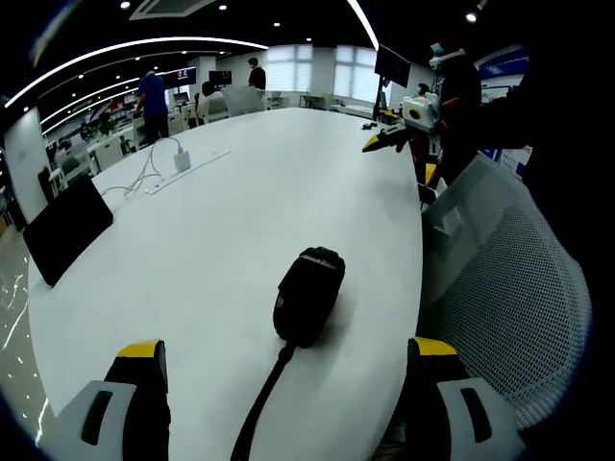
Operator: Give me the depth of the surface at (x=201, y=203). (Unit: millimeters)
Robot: Looks like 369 millimeters.
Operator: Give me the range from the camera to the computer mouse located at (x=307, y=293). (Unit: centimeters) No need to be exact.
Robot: It's about 16 centimeters away.
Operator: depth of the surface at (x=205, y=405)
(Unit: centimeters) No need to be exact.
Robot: About 13 centimeters from the camera.
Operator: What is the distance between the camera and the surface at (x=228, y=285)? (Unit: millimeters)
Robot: About 240 millimeters.
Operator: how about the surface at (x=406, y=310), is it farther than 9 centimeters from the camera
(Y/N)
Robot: Y
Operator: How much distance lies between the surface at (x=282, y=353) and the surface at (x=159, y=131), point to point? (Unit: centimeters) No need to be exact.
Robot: They're about 336 centimeters apart.
